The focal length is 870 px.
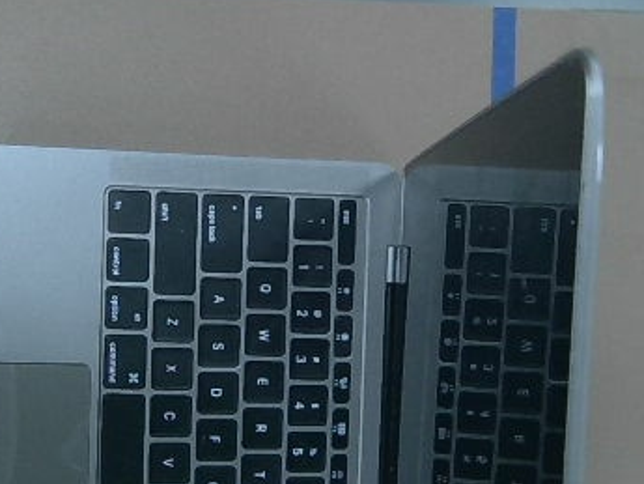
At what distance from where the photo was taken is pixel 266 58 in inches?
14.48

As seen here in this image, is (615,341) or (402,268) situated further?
(615,341)

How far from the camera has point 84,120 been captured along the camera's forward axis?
0.35 metres

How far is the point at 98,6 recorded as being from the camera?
35.7cm

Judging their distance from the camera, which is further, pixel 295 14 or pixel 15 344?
pixel 295 14

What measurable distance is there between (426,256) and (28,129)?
6.76 inches

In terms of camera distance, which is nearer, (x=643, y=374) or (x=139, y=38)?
(x=139, y=38)

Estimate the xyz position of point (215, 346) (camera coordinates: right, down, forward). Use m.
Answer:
(-0.043, 0.043, 0.350)

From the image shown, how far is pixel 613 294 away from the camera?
39.4cm

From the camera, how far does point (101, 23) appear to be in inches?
14.05

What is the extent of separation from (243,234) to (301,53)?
3.20 inches

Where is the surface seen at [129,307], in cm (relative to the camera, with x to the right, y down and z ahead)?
(-7.7, 2.6, 34.4)

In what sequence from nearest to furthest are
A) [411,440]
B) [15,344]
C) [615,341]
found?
[15,344], [411,440], [615,341]

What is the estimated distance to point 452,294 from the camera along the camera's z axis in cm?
36.1

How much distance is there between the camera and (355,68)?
374mm

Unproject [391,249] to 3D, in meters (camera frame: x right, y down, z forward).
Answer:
(0.029, 0.003, 0.365)

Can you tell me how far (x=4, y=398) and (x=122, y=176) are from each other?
101 millimetres

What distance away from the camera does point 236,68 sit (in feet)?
1.20

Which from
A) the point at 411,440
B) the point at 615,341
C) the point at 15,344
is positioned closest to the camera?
the point at 15,344

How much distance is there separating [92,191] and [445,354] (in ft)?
0.52

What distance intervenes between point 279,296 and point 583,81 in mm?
196

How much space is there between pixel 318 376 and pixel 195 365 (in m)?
0.05

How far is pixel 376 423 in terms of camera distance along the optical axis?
0.36 m
